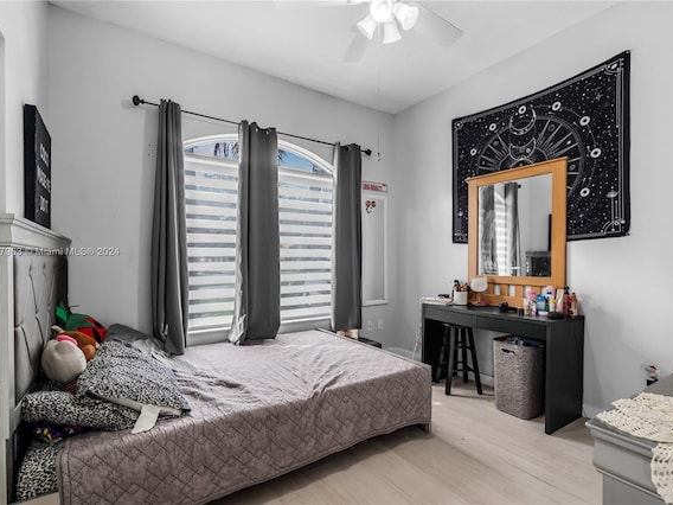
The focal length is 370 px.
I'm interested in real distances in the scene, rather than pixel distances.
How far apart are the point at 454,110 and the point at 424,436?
2.93 metres

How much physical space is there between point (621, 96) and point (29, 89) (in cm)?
355

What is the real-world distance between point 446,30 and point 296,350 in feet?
7.84

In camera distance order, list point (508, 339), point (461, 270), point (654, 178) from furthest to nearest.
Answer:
point (461, 270)
point (508, 339)
point (654, 178)

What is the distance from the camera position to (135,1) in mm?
2483

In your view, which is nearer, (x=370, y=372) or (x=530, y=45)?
(x=370, y=372)

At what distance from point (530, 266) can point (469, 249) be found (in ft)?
1.87

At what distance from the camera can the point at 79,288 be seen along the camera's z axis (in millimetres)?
2644

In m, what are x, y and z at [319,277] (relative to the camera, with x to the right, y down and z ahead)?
(-0.17, 0.26, 3.76)

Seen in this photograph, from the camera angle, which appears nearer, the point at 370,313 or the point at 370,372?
the point at 370,372

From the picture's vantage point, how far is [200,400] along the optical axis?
1.91 m

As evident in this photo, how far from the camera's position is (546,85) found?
9.33 ft

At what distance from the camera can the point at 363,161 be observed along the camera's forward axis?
405 cm

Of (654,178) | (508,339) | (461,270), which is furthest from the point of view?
(461,270)

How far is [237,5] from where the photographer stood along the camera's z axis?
2484mm

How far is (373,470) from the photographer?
6.56 ft

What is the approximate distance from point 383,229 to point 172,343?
8.11 ft

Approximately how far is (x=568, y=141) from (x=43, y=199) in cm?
350

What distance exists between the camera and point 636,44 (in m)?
2.34

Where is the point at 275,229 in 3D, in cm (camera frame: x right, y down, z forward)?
(-54, -21, 328)

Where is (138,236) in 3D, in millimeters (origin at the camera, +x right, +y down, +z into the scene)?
(-1510, -121, 2842)

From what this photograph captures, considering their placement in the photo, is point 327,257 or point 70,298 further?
point 327,257

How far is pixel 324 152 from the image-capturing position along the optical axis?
375 centimetres
